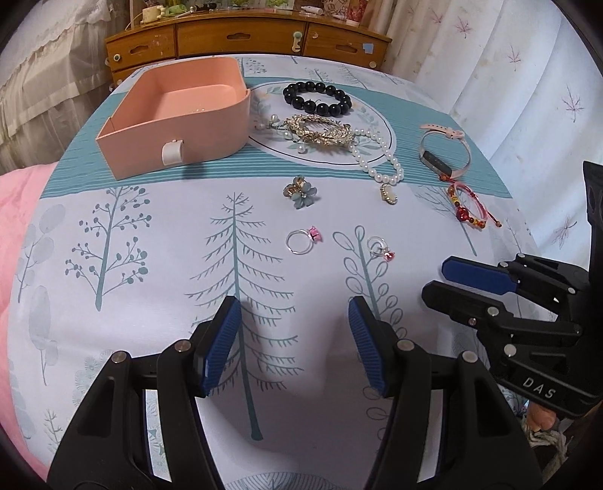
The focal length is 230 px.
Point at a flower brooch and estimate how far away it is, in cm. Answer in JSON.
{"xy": [300, 191], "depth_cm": 16.3}
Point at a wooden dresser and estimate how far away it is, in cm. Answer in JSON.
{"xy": [352, 50], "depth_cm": 68.2}
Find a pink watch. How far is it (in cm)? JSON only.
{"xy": [432, 162], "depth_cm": 23.0}
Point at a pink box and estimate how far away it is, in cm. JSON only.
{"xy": [170, 131], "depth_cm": 14.6}
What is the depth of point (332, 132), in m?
0.204
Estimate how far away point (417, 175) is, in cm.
22.0
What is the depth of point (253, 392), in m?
0.105
